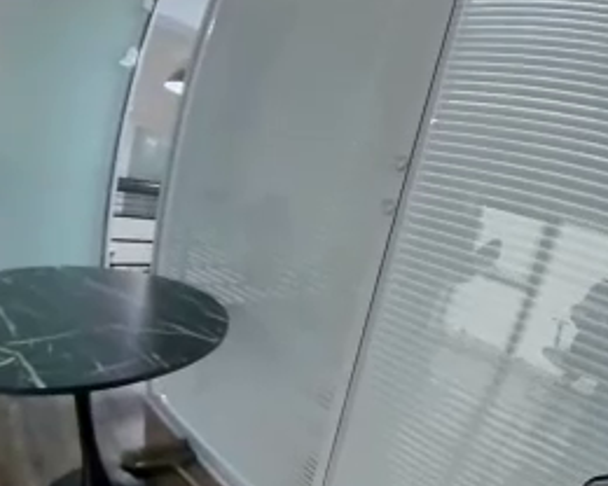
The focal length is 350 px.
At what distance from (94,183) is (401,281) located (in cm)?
205.0

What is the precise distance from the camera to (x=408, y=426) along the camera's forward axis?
2.239ft

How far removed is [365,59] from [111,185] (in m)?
1.86

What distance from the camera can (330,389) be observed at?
832 millimetres

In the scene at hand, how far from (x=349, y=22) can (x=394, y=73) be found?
9.63 inches

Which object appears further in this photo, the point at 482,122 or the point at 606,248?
the point at 482,122

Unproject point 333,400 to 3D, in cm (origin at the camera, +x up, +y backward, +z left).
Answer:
(-38.0, -79.6, -6.3)

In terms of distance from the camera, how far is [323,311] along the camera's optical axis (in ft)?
2.86

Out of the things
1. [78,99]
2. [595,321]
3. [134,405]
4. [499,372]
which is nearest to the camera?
[595,321]

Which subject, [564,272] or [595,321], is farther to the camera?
[564,272]

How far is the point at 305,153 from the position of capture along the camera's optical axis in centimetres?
96.8

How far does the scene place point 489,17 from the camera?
0.67 m

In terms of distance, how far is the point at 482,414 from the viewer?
22.60 inches

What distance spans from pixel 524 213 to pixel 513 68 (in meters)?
0.30

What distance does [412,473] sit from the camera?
655 mm

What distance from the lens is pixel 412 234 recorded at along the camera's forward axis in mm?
738

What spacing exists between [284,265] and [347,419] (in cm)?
44.6

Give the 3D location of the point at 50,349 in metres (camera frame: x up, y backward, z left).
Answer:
(-0.174, -0.610, 0.494)

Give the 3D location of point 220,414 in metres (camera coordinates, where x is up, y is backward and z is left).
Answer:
(-0.603, -1.183, 0.321)

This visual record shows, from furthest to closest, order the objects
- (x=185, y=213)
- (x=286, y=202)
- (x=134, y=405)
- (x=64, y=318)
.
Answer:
(x=134, y=405), (x=185, y=213), (x=286, y=202), (x=64, y=318)

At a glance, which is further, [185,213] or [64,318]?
[185,213]

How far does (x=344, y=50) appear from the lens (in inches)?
36.00

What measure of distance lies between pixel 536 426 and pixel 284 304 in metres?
0.70
